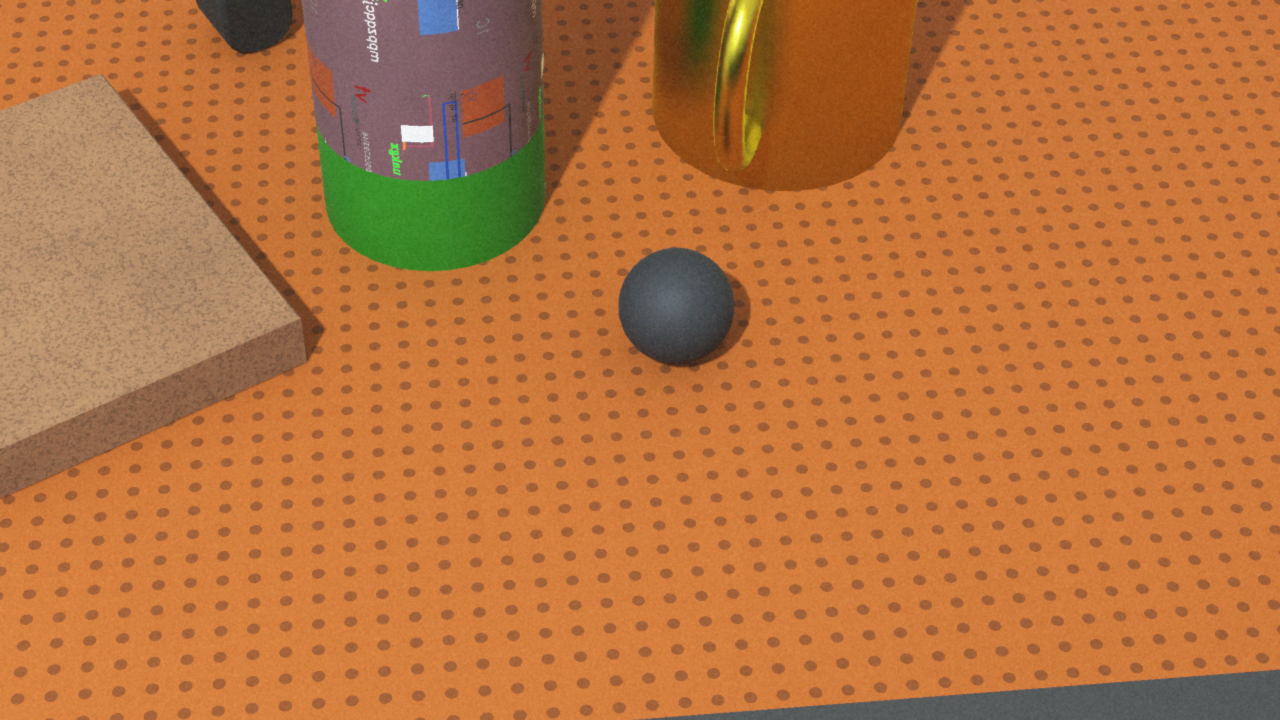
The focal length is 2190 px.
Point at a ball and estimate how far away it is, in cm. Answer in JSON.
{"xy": [676, 306], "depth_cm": 67.6}
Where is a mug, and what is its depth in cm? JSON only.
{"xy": [795, 87], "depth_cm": 72.9}
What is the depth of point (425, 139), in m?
0.690
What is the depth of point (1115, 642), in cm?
62.8
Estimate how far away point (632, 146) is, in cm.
77.8
